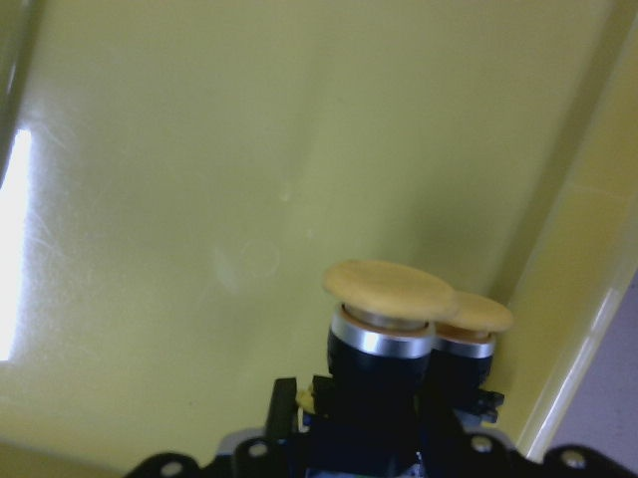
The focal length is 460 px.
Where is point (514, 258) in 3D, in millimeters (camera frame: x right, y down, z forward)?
(83, 8, 198)

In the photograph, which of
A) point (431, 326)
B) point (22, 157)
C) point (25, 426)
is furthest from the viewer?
point (25, 426)

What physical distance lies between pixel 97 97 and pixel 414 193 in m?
0.129

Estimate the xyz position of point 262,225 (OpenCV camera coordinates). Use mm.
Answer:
(-24, -6, 190)

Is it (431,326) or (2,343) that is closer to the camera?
(431,326)

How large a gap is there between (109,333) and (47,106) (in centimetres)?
9.3

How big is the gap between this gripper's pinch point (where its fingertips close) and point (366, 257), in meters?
0.061

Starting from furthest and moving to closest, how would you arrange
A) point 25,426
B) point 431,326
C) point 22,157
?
1. point 25,426
2. point 22,157
3. point 431,326

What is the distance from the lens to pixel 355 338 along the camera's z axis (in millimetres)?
128

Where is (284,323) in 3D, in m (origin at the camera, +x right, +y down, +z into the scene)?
(-0.016, 0.036, 0.199)

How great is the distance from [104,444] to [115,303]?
0.067 meters

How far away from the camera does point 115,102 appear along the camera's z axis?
0.176 m

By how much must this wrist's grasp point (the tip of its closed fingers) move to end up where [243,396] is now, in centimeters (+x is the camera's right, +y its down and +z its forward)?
(-4.6, 1.2, 4.4)

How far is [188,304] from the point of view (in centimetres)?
19.4

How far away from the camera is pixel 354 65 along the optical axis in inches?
7.07

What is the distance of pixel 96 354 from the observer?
0.195 m

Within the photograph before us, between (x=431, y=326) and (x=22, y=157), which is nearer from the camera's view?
(x=431, y=326)

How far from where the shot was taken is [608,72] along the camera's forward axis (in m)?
0.186

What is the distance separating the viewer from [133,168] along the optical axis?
7.13 inches

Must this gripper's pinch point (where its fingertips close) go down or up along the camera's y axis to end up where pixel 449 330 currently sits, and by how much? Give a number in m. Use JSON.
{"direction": "up", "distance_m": 0.026}

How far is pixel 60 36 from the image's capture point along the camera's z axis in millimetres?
169

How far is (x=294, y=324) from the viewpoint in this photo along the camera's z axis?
199mm

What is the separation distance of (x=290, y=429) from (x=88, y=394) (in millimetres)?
118

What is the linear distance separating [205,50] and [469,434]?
156 millimetres

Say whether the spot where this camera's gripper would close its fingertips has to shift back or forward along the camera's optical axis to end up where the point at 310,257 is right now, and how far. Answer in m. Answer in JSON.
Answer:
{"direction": "forward", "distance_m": 0.034}

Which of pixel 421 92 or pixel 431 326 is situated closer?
pixel 431 326
